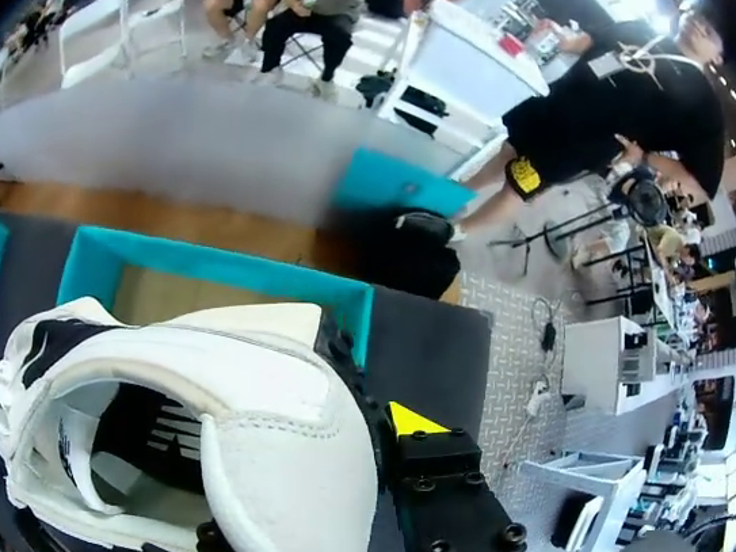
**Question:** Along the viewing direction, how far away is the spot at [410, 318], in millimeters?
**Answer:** approximately 477 millimeters

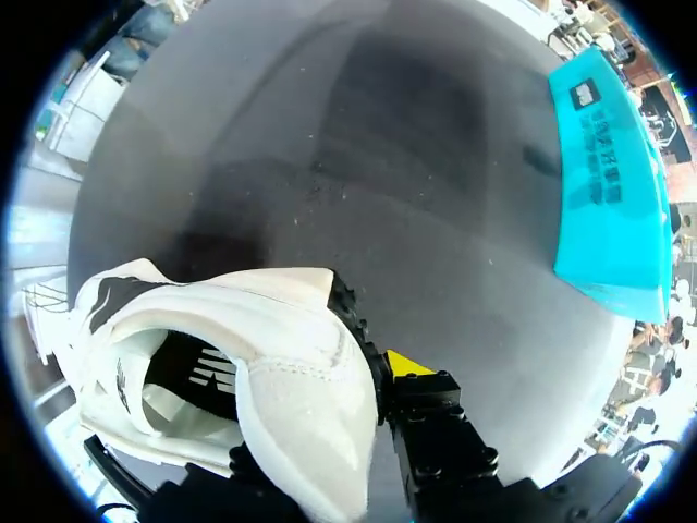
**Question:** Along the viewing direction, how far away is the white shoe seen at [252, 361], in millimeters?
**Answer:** approximately 58 millimeters

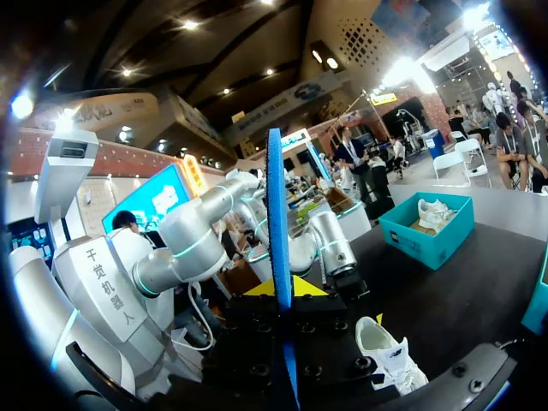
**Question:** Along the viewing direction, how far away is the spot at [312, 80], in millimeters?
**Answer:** approximately 5505 millimeters

